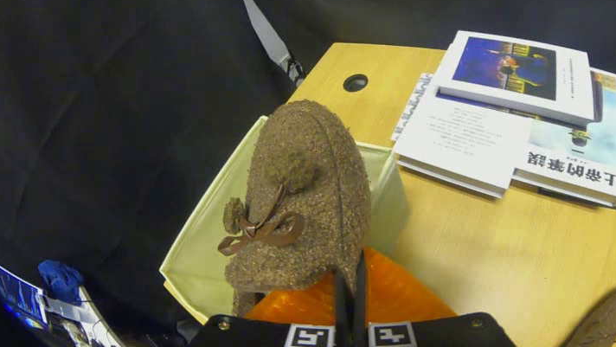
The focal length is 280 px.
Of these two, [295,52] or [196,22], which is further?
[295,52]

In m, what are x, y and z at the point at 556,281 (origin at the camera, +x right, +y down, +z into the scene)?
(0.303, 0.187, 0.223)

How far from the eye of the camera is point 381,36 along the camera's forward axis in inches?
23.35

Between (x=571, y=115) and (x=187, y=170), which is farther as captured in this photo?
(x=187, y=170)

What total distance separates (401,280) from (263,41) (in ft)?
2.987

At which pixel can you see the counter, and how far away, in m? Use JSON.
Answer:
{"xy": [482, 247], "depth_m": 0.305}

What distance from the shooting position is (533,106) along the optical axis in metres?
0.258

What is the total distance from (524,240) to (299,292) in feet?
1.102

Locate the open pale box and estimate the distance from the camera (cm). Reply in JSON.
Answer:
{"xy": [196, 254], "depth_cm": 34.1}

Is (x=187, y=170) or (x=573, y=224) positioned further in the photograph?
(x=187, y=170)

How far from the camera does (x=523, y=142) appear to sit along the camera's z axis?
271mm

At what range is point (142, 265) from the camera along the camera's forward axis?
841mm

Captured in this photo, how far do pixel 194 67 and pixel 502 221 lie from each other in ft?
2.706

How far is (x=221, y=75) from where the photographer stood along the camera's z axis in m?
0.773

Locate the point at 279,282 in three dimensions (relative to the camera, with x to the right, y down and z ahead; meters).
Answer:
(-0.014, 0.053, 0.110)

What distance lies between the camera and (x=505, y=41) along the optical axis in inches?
12.40

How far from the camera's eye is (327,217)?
126 millimetres

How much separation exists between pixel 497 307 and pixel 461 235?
0.436 feet

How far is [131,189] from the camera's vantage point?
2.416 feet
